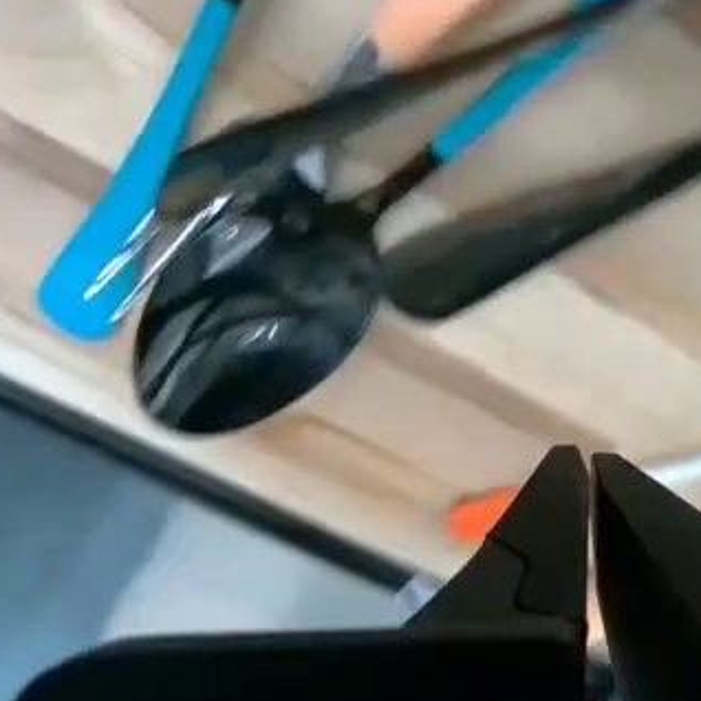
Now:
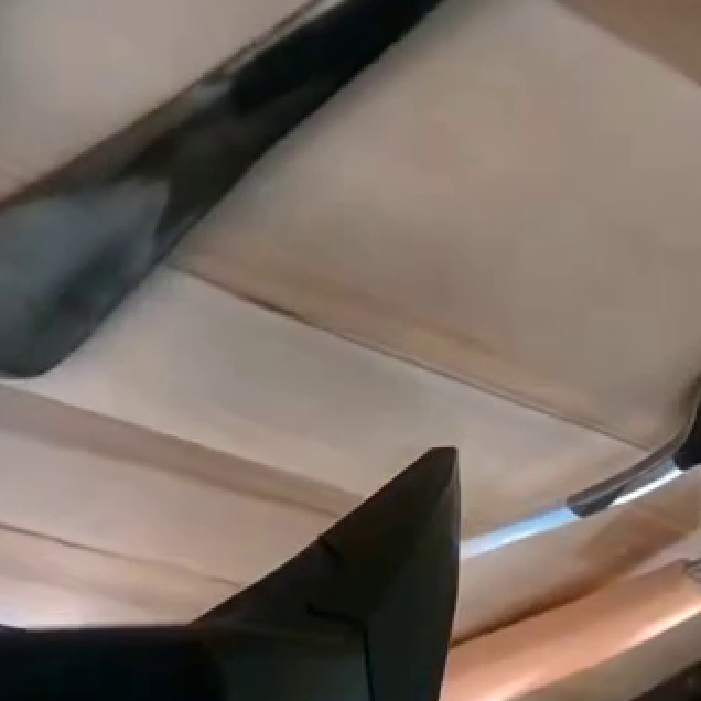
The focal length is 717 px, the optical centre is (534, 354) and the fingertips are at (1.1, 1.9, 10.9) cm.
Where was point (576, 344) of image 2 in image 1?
out of view
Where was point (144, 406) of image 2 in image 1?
[490, 354]
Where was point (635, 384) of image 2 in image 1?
out of view
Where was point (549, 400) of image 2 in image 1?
out of view
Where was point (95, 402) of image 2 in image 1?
[463, 348]
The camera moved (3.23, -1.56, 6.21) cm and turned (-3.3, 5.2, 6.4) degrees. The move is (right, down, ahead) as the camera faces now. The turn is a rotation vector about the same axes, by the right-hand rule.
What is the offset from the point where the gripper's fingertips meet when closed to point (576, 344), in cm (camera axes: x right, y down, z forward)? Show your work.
Match in image 1: out of view, so can't triangulate
Estimated depth ≈ 9.9 cm
Right of the camera = (x - centre x) × depth / focal length = (576 - 534) × 9.9 / 717 = 0.6 cm
Down from the camera = (y - centre y) × depth / focal length = (344 - 354) × 9.9 / 717 = -0.1 cm
From the fingertips = (right, down, depth) - fingertips = (0.6, -0.1, 9.9) - (1.1, 1.9, 10.9) = (-0.5, -2.0, -1.0) cm
Between the fingers? no
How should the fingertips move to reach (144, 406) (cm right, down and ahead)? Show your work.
Match in image 1: (490, 354)
Lens distortion: small
Corrected for the turn = (490, 354) rotated by (3.3, -5.2, -6.4) degrees = (422, 321)
Parallax in x = 422 - 144 = 278 px
Pixels from centre = 422 - 534 = -112 px
Depth = (focal length × move right - pixels from centre × move ahead) / parallax = (717 × 3.23 - (-112) × 6.21) / 278 = (2315.91 - (-695.52)) / 278 = 3011.43 / 278 = 10.8 cm
Right of the camera = (x - centre x) × depth / focal length = (144 - 534) × 10.8 / 717 = -5.9 cm
Down from the camera = (y - centre y) × depth / focal length = (406 - 354) × 10.8 / 717 = 0.8 cm
From the fingertips = (right, down, depth) - fingertips = (-5.9, 0.8, 10.8) - (1.1, 1.9, 10.9) = (-7.0, -1.1, -0.1) cm
Between the fingers? no
